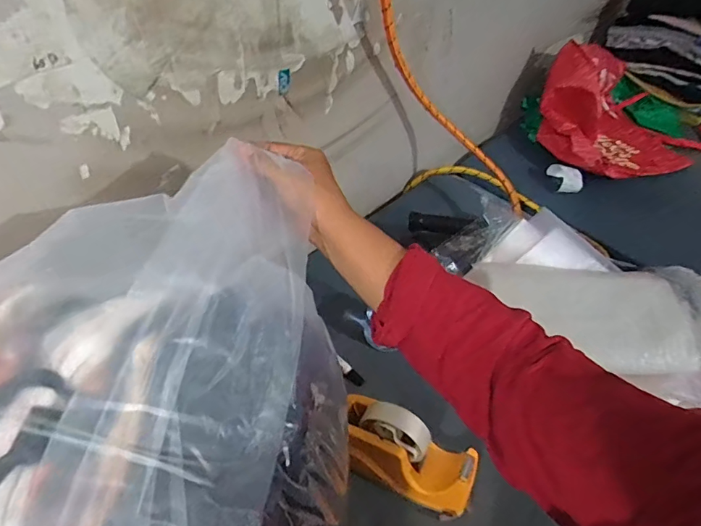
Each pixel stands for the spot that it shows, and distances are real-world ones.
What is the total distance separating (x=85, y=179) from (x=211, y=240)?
0.648ft

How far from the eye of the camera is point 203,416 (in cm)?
30.5

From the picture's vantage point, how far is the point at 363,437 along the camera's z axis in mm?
568

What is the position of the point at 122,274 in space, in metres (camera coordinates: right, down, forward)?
(-0.170, 0.009, 0.361)

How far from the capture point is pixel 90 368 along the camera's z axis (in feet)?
1.057

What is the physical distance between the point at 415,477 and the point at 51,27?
1.909 feet

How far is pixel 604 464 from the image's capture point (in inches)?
10.01

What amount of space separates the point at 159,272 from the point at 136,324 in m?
0.042

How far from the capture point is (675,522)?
20.0 cm

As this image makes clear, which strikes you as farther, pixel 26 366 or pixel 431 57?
pixel 431 57

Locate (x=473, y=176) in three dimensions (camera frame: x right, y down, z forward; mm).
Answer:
(288, -201, 1057)

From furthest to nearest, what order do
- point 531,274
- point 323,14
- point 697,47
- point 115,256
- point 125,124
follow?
1. point 697,47
2. point 531,274
3. point 323,14
4. point 125,124
5. point 115,256

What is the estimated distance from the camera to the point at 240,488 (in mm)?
290

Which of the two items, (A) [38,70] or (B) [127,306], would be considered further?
(A) [38,70]

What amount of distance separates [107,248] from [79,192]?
144mm

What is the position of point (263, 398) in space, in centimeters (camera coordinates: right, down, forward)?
(-5.8, 9.2, 31.9)

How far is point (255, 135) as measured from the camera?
0.607 metres

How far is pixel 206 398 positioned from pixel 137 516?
7.2cm

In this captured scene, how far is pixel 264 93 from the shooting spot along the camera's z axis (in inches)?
22.94

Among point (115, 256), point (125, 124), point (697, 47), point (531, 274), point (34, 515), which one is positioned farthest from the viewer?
point (697, 47)

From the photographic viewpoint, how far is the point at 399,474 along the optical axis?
56.9 centimetres

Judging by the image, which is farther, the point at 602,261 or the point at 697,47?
the point at 697,47

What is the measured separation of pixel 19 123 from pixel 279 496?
36.7 centimetres
